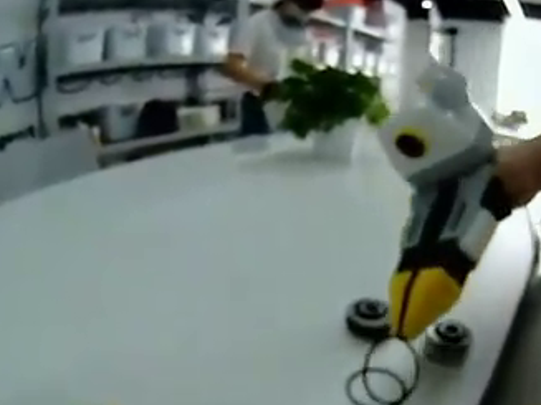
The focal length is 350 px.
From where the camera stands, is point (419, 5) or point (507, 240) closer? Point (507, 240).
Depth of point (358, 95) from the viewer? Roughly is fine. About 91 cm.
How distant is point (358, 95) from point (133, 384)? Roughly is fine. About 87 cm.
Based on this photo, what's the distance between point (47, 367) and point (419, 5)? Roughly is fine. About 564 cm.
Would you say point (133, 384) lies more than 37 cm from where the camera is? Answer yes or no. No.
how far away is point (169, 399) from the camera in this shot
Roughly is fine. About 22 cm.
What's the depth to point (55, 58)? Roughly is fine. About 170 cm.
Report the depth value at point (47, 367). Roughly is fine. About 25 cm.
